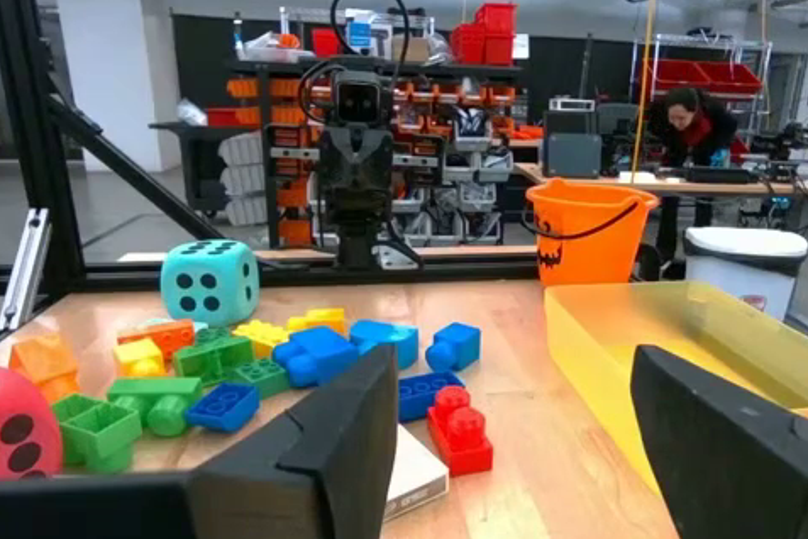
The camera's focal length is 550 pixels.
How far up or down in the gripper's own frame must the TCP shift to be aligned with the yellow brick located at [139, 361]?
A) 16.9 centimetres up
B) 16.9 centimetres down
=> B) 16.9 centimetres down
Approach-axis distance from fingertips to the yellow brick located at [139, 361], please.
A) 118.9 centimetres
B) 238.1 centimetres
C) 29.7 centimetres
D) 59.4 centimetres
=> C) 29.7 centimetres
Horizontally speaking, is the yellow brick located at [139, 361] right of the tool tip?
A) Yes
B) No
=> B) No
